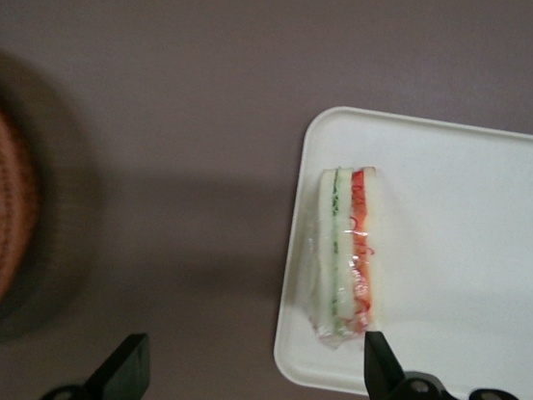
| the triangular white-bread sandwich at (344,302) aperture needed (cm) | 4.6 |
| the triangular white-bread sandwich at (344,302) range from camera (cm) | 26.8 |
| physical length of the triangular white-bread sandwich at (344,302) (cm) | 13.8 |
